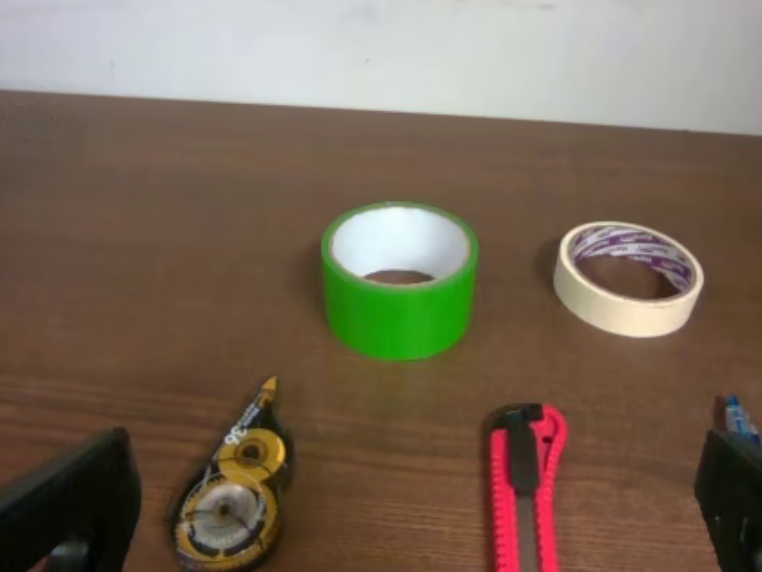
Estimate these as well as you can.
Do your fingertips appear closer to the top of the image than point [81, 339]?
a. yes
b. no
b
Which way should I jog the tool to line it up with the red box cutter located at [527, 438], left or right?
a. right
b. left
a
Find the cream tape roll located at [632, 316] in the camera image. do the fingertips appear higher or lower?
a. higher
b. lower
b
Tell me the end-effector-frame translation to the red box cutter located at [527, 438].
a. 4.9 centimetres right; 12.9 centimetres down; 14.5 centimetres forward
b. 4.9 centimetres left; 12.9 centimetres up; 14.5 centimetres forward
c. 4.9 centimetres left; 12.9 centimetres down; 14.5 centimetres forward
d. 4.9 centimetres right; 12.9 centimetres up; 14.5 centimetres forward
a
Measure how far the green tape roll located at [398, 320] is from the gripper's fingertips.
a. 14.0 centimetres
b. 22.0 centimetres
b
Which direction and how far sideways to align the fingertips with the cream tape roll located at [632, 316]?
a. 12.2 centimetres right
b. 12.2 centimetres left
a
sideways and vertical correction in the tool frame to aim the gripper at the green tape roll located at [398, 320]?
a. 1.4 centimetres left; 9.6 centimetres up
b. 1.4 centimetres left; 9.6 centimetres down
b
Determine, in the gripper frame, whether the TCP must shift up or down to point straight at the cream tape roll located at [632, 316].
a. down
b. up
a
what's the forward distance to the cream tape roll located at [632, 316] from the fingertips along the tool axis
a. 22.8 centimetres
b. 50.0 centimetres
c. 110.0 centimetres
a
